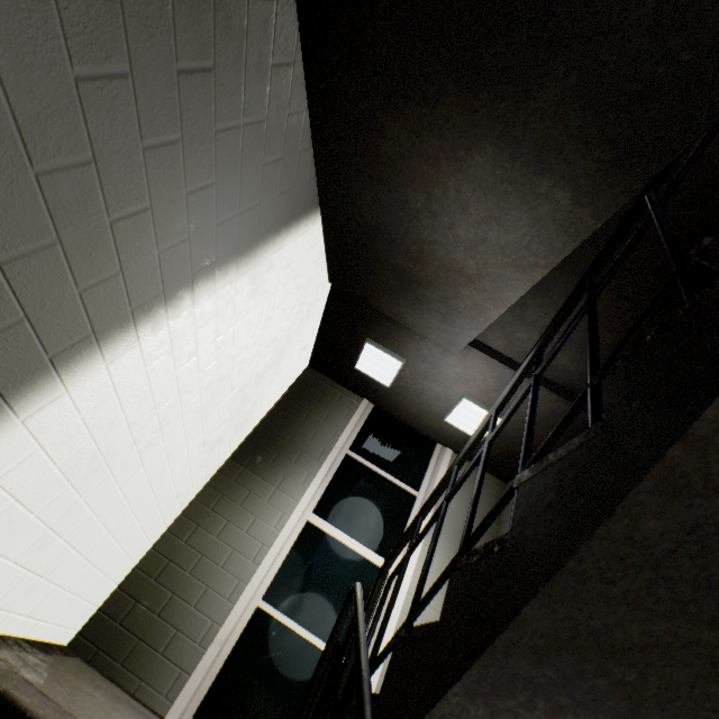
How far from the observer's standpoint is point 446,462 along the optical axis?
4520 mm

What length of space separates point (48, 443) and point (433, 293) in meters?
2.42

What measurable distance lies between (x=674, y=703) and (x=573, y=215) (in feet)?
5.23

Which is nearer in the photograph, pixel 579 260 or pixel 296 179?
pixel 296 179

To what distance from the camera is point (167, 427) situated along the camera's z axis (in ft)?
7.48

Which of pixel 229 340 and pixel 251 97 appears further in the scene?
pixel 229 340

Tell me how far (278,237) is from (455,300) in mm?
1352

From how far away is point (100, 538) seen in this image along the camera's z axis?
2.25m

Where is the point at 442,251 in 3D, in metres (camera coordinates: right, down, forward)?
(0.52, -0.69, 2.28)

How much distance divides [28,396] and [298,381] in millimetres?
3452

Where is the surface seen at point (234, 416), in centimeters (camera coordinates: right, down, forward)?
(-115, 52, 330)

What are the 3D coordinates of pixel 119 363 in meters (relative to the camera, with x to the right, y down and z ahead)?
(-1.06, 0.02, 1.58)

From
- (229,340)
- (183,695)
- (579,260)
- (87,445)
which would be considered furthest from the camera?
(579,260)

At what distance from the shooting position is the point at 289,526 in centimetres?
353

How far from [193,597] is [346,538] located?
4.84 feet

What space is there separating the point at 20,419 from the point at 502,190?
214 centimetres

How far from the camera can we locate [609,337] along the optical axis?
3.27m

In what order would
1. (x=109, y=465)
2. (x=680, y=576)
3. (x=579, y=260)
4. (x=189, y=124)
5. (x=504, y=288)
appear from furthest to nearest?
(x=579, y=260) > (x=504, y=288) > (x=109, y=465) > (x=189, y=124) > (x=680, y=576)

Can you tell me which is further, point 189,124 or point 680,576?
point 189,124

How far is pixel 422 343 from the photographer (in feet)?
12.5

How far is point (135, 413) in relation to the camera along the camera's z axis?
189cm

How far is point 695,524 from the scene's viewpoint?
60cm

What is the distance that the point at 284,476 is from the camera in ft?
12.6
